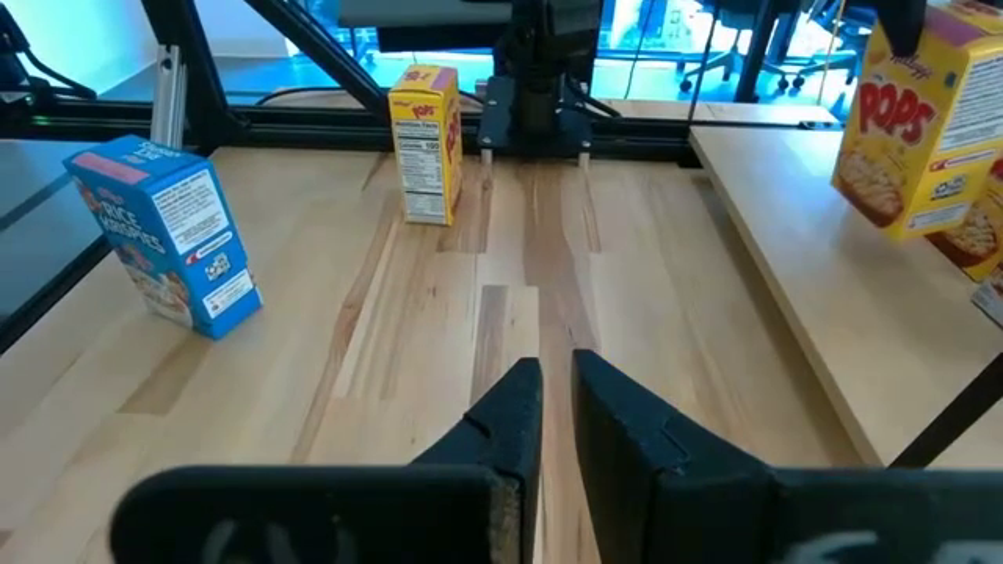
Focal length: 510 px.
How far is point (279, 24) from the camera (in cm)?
49.3
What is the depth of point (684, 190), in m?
0.530
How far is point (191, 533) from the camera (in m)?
0.037
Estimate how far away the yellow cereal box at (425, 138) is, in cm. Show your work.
Physical size ≈ 13.3 cm
Edge pixels: (423, 64), (429, 221)
Apparent size = √((429 - 423)² + (221 - 64)²) = 157 px
Distance from the camera = focal length · physical size / apparent size = 510 · 13.3 / 157 = 43.2 cm
